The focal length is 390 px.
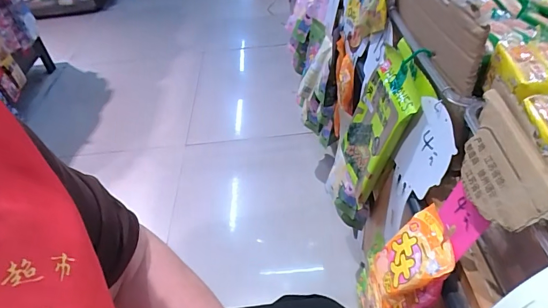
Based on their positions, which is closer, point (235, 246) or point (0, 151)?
point (0, 151)

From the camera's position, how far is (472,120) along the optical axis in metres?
0.409

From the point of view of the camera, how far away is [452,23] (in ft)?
1.438

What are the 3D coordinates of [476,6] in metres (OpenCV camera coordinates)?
(0.204, -0.150, 0.391)

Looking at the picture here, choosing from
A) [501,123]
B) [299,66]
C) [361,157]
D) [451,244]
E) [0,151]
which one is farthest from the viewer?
[299,66]

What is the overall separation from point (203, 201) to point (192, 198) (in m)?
0.044

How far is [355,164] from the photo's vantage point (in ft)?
2.060

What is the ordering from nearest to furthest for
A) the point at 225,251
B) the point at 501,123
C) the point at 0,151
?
the point at 0,151
the point at 501,123
the point at 225,251

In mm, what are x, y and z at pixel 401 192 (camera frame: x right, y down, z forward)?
(179, 54, 543)

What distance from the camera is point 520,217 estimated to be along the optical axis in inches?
12.10

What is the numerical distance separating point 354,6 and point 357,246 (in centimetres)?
66.1

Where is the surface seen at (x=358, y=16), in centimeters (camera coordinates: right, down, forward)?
(16.5, -26.9, 75.7)

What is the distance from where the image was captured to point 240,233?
1.230 m

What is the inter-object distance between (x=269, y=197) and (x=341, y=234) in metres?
0.286

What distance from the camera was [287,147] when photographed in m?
1.444

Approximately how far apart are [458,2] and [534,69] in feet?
0.351

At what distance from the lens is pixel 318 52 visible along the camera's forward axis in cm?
103.2

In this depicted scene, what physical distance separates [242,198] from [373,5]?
2.768 ft

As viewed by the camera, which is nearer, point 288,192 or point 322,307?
point 322,307

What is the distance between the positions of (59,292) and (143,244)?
0.171m

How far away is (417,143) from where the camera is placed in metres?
0.505

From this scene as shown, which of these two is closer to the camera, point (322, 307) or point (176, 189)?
point (322, 307)

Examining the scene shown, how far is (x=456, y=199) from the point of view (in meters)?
0.401
